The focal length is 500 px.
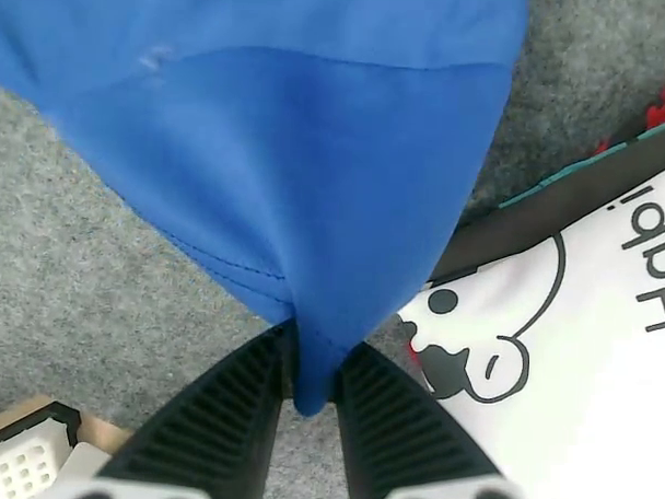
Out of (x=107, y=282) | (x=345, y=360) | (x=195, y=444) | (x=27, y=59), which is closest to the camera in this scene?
(x=195, y=444)

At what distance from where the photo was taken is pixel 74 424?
26.7 centimetres

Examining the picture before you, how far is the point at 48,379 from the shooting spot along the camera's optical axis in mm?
255

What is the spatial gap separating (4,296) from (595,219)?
0.260m

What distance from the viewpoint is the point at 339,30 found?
0.167 metres

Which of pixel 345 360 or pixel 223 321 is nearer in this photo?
pixel 345 360

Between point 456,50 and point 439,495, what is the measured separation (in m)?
0.142

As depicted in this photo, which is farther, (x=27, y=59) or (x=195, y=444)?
(x=27, y=59)

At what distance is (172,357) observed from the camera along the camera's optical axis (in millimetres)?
253

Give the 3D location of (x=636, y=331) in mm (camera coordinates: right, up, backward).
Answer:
(115, -31, -189)

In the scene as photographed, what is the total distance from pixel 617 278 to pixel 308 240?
123mm

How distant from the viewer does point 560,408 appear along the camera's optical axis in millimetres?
194

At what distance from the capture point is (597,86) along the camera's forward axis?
0.214 m

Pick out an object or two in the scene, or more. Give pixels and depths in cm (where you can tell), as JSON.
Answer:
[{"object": "blue shirt", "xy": [292, 158]}, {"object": "white shirt", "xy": [576, 354], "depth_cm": 19.1}]

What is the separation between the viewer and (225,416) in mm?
95

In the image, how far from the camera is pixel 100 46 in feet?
0.573

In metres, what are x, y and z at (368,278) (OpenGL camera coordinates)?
(0.010, -0.008, -0.135)

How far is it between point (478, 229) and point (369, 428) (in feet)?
0.399
